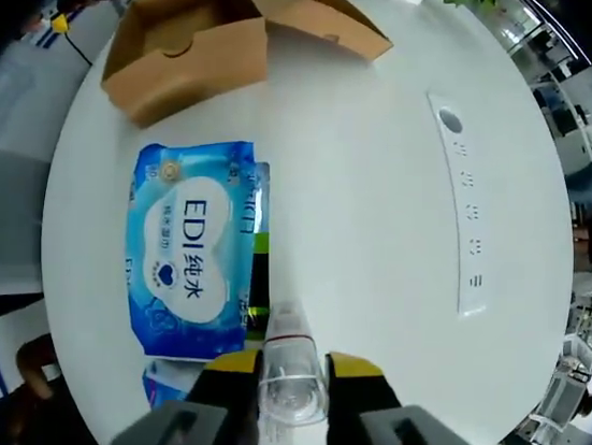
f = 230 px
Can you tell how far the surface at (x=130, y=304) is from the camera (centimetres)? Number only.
14.5

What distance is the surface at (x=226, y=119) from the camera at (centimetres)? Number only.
20.7

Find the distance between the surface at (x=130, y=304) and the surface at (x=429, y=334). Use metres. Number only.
0.296

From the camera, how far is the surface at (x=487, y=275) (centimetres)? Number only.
20.9

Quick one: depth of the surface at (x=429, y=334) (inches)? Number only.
7.6

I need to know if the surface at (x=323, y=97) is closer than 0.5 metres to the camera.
Yes

